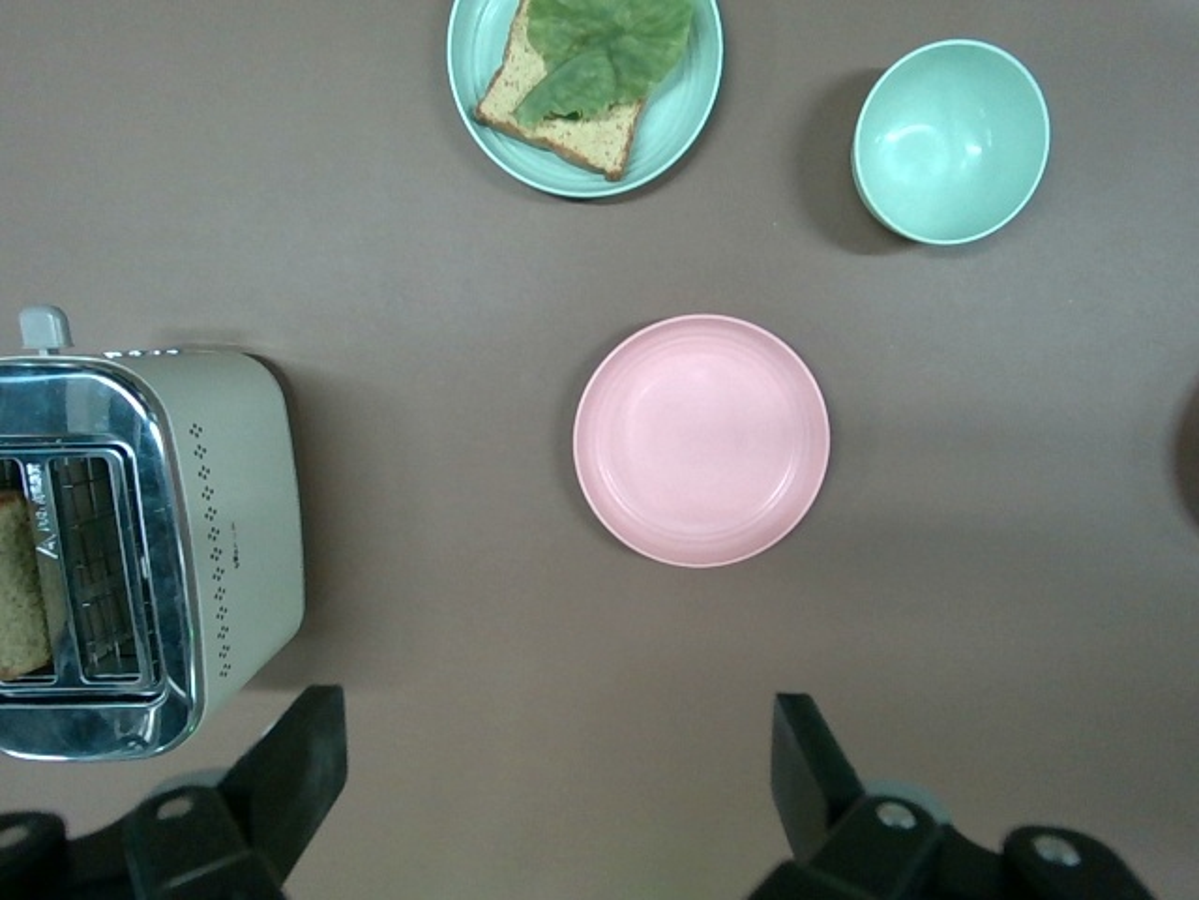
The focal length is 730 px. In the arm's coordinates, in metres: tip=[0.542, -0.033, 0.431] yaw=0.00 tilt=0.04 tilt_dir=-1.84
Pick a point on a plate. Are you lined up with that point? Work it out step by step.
Plate: pixel (701, 422)
Where the gripper would land: (598, 469)
Error right in the picture ≈ 0.083 m
Error up in the picture ≈ 0.035 m
Picture right, in the arm's axes = (cos(yaw), sin(yaw)) = (cos(0.00), sin(0.00)) = (1.000, 0.000)
Picture up, in the arm's axes = (-sin(yaw), cos(yaw)) = (0.000, 1.000)
Move = error right × picture right + error up × picture up = 0.083 × (1.000, 0.000) + 0.035 × (0.000, 1.000) = (0.083, 0.035) m
Goal = tip + move = (0.542, -0.033) + (0.083, 0.035) = (0.625, 0.002) m
Distance to move = √(0.083² + 0.035²) = 0.090 m
Lined up (within 0.02 m)? 0.090 ≥ 0.02, so no
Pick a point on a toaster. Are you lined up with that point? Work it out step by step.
Toaster: pixel (147, 460)
Where the gripper would land: (598, 469)
Error right in the picture ≈ -0.258 m
Error up in the picture ≈ 0.032 m
Picture right, in the arm's axes = (cos(yaw), sin(yaw)) = (cos(0.00), sin(0.00)) = (1.000, 0.000)
Picture up, in the arm's axes = (-sin(yaw), cos(yaw)) = (0.000, 1.000)
Move = error right × picture right + error up × picture up = -0.258 × (1.000, 0.000) + 0.032 × (0.000, 1.000) = (-0.258, 0.032) m
Goal = tip + move = (0.542, -0.033) + (-0.258, 0.032) = (0.284, -0.001) m
Distance to move = √((-0.258)² + 0.032²) = 0.260 m
Lined up (within 0.02 m)? 0.260 ≥ 0.02, so no
